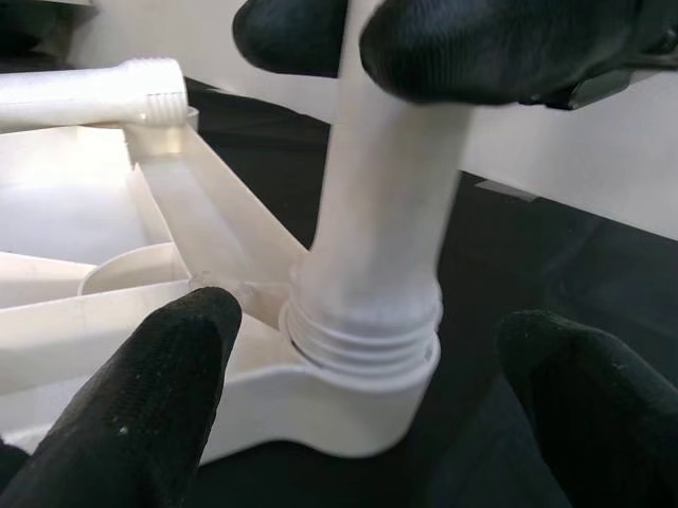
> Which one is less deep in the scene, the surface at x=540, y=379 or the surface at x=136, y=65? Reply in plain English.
The surface at x=540, y=379 is closest.
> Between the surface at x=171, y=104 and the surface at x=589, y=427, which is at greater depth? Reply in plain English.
It would be the surface at x=171, y=104.
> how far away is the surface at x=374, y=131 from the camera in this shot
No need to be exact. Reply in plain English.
10 centimeters, roughly.
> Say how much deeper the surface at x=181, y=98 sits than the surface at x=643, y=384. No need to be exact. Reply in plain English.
The surface at x=181, y=98 sits 26 centimeters further back.
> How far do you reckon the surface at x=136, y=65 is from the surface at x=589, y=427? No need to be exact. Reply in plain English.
I'd say 35 centimeters.
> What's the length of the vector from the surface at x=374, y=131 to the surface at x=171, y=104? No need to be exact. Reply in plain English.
I'd say 27 centimeters.
